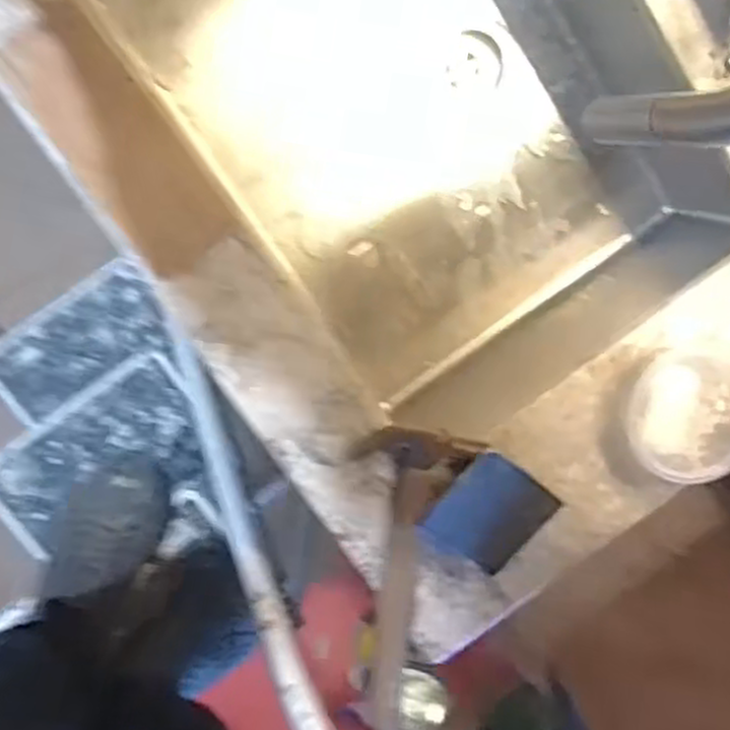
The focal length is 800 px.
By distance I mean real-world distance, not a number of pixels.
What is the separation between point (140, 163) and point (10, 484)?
69.6 cm

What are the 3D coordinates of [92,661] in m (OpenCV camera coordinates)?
(-0.269, 0.285, 0.845)

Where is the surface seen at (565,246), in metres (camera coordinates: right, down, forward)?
(0.234, -0.143, 0.919)

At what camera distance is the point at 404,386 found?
0.929m

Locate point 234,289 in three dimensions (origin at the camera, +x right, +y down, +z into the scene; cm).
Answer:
(-10.5, -6.3, 63.5)

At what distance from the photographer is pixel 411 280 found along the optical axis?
35.12 inches

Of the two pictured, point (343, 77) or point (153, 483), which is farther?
point (343, 77)

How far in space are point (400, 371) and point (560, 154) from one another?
310mm

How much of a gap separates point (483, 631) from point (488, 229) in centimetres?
41.4

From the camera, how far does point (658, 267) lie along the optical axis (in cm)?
87.5

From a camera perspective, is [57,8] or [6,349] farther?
[6,349]

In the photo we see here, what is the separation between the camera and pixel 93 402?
3.660 feet

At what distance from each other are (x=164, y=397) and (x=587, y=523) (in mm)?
603

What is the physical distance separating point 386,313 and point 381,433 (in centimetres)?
23.9

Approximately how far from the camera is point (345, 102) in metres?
1.176

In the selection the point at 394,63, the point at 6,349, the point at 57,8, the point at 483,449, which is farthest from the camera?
the point at 6,349

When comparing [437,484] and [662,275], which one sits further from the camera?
[662,275]

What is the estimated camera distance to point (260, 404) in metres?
0.679

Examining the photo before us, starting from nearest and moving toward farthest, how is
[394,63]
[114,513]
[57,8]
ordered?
[57,8] → [114,513] → [394,63]

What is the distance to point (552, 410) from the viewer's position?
0.712m

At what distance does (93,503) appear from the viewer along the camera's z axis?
0.852 meters

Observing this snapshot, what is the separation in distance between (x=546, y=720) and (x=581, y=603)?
1.604 ft

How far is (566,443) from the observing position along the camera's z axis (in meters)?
0.724
